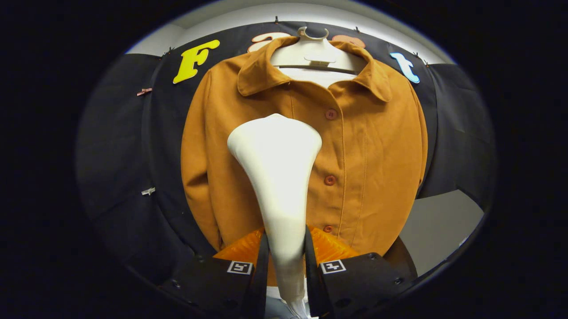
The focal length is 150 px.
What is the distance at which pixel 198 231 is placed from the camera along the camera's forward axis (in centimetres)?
70.7

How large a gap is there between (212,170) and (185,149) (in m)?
0.06

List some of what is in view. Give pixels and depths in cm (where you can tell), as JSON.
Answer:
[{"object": "white hanger", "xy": [312, 51]}, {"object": "white garment steamer", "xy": [277, 168]}, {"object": "orange-brown buttoned jacket", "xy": [368, 155], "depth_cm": 18.3}]

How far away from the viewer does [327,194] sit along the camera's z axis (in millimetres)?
199

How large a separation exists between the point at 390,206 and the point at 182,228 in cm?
107.9

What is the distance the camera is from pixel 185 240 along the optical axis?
0.69 metres

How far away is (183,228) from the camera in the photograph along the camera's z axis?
0.69 metres

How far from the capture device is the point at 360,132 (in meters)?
0.18

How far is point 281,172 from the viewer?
0.12 meters

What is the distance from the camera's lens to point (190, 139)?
0.608ft

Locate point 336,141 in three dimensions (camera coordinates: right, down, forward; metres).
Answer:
(0.065, -0.036, 0.180)

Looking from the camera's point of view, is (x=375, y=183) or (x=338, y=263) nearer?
(x=338, y=263)

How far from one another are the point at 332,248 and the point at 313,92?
0.18 metres

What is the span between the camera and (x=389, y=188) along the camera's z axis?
0.621 feet

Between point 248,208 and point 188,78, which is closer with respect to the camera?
point 248,208

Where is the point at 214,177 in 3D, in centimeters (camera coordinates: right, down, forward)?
(-10.4, 1.9, 19.0)

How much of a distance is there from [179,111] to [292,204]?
2.385 ft

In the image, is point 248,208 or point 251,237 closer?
point 251,237
